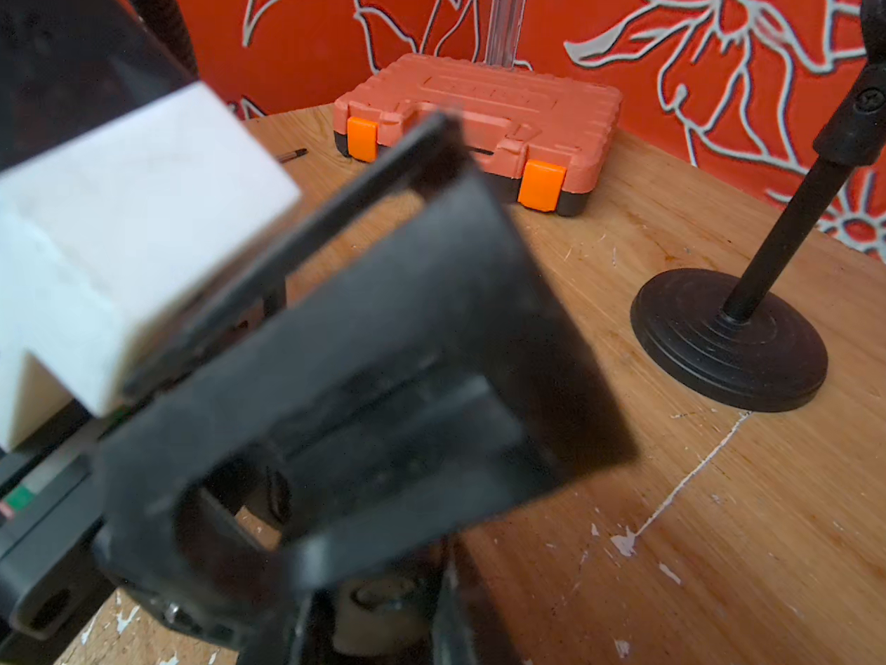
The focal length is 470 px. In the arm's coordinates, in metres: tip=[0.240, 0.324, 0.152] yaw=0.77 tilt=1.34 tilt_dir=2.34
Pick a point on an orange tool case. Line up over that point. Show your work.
Orange tool case: pixel (542, 122)
Spot straight below the gripper: (383, 561)
Offset right in the picture ≈ 0.153 m
Offset up in the picture ≈ 0.408 m
Picture right, in the arm's axes = (cos(yaw), sin(yaw)) = (cos(0.77), sin(0.77)) = (0.718, 0.696)
Picture up, in the arm's axes = (-sin(yaw), cos(yaw)) = (-0.696, 0.718)
Move = offset right × picture right + offset up × picture up = 0.153 × (0.718, 0.696) + 0.408 × (-0.696, 0.718) = (-0.174, 0.399) m
New position = tip + move = (0.240, 0.324) + (-0.174, 0.399) = (0.066, 0.723) m
Length of the move = √((-0.174)² + 0.399²) = 0.435 m
Lined up before moving (within 0.02 m)? 0.435 ≥ 0.02, so no
